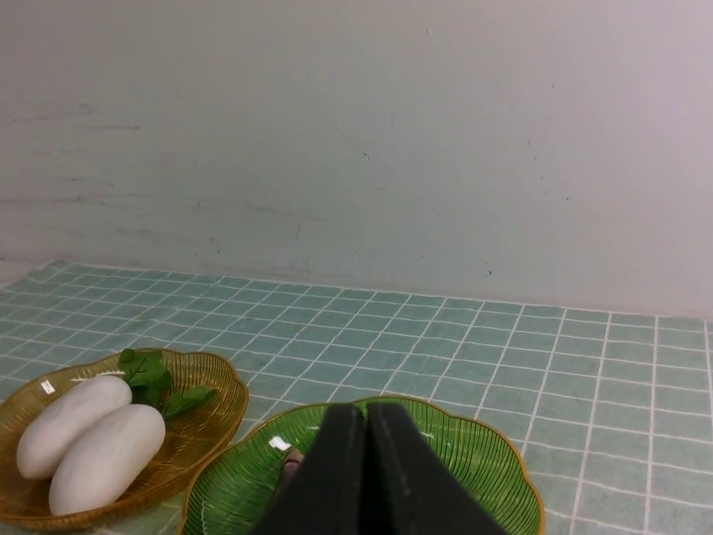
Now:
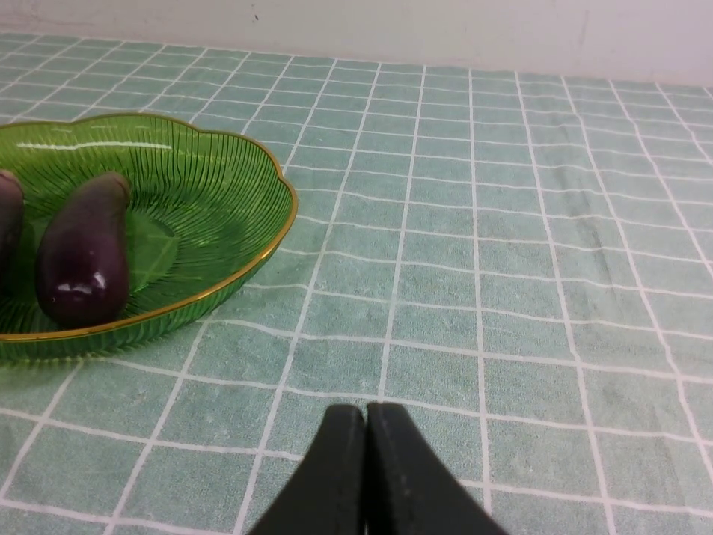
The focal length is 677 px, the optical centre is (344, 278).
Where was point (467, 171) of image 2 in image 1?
[710, 458]
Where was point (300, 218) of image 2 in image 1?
[545, 512]
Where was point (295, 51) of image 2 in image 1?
[525, 300]
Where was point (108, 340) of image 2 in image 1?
out of view
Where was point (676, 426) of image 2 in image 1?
out of view
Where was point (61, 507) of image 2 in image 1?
out of view
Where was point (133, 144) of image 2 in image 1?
hidden
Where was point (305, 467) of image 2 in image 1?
on the gripper
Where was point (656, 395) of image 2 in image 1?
out of view
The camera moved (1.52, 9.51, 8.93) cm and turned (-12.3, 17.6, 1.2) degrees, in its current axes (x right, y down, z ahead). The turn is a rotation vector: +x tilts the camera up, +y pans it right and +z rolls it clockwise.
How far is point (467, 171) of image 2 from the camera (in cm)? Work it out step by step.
Same point in image 1: (710, 458)
Lens distortion: small
Corrected for the turn = (710, 458) rotated by (12.3, -17.6, -1.2) degrees = (468, 293)
Shift in y = 293 − 171 = 122 px
Pixels from centre = 293 − 278 = 15 px
Depth = (focal length × move down − pixels from centre × move ahead) ÷ shift = (677 × 9.51 − 15 × 8.93) ÷ 122 = (6438.27 − 133.95) ÷ 122 = 6304.32 ÷ 122 = 51.7 cm
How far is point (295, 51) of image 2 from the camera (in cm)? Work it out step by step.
Same point in image 1: (525, 300)
Lens distortion: small
Corrected for the turn = (525, 300) rotated by (12.3, -17.6, -1.2) degrees = (312, 152)
Shift in y = 152 − 51 = 101 px
Pixels from centre = 152 − 278 = -126 px
Depth = (focal length × move down − pixels from centre × move ahead) ÷ shift = (677 × 9.51 − (-126) × 8.93) ÷ 101 = (6438.27 − (-1125.18)) ÷ 101 = 7563.45 ÷ 101 = 74.9 cm
